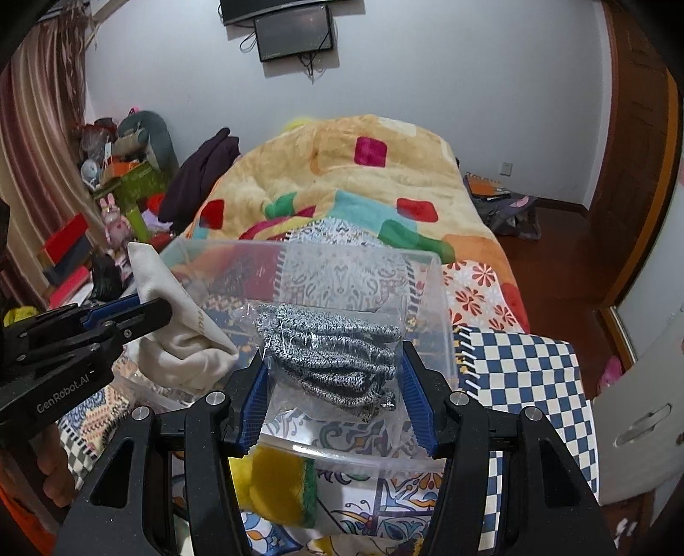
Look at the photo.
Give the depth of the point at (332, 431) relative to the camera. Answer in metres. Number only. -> 0.167
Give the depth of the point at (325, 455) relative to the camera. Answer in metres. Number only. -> 0.096
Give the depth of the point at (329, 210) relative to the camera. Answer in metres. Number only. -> 0.471
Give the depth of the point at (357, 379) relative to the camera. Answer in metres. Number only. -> 0.103
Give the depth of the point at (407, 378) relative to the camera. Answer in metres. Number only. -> 0.098
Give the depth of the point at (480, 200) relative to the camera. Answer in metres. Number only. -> 1.169
